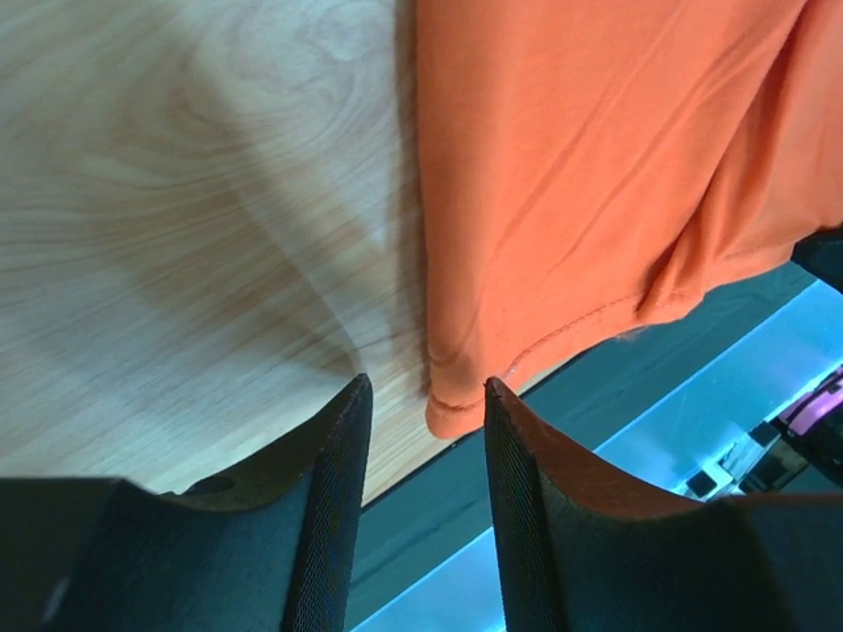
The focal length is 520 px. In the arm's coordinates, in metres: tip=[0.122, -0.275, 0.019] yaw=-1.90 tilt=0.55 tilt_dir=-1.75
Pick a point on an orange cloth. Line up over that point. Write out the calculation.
Orange cloth: pixel (627, 157)
Where the gripper would land: (401, 356)
Error right in the picture: about 0.074 m
Error up in the picture: about 0.049 m
Picture right, in the arm's axes = (cos(yaw), sin(yaw)) = (cos(-1.90), sin(-1.90)) = (-0.323, -0.946)
Picture up, in the arm's axes = (-sin(yaw), cos(yaw)) = (0.946, -0.323)
Move = error right * picture right + error up * picture up = 0.074 * (-0.323, -0.946) + 0.049 * (0.946, -0.323) = (0.022, -0.086) m
Target = tip + move = (0.122, -0.275) + (0.022, -0.086) = (0.144, -0.361) m
Length of the move = sqrt(0.022^2 + (-0.086)^2) = 0.089 m
Lined up before the move (within 0.02 m)? 0.089 >= 0.02, so no
